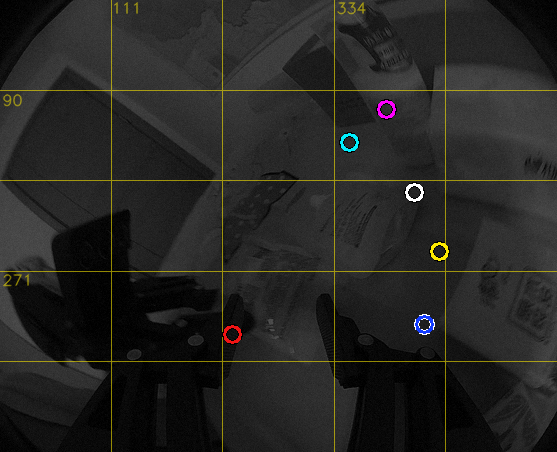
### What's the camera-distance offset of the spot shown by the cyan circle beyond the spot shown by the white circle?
Approximately 8.5 cm

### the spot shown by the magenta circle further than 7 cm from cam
Yes

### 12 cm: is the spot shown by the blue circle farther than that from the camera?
No

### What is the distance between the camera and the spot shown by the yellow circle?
Approximately 9.3 cm

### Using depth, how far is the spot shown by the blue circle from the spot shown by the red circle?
Approximately 9.6 cm

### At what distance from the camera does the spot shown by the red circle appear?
Approximately 9.5 cm

